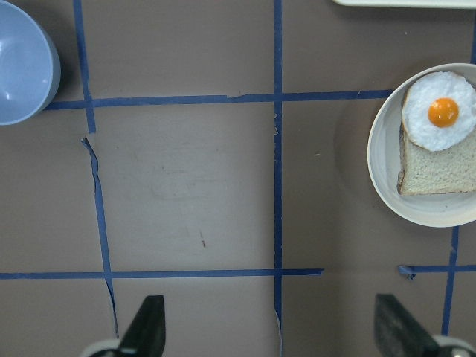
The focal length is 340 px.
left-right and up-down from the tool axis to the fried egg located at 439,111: right by 22 cm, then up by 11 cm
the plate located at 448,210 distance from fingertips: 39 cm
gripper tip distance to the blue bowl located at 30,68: 44 cm
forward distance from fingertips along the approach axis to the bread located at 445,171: 28 cm
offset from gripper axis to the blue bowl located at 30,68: left by 28 cm, then up by 17 cm
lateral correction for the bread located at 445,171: right
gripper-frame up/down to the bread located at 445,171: up by 4 cm
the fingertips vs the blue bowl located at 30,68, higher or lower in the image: lower
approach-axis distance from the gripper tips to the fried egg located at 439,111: 26 cm
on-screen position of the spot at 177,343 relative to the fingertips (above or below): below
